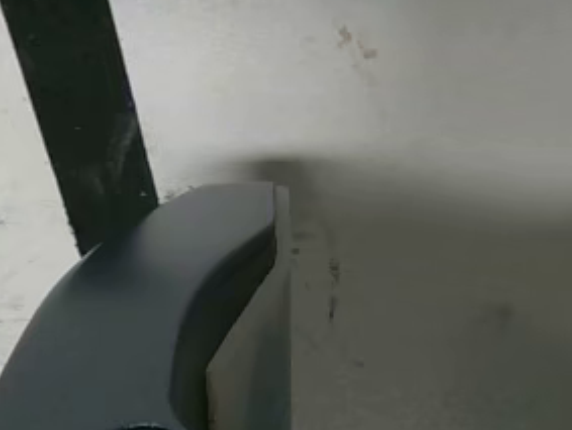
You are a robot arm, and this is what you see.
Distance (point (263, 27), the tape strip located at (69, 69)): 3.7 cm
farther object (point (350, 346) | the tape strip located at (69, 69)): Point (350, 346)
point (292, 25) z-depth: 14.0 cm
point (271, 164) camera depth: 15.3 cm
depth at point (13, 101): 15.1 cm
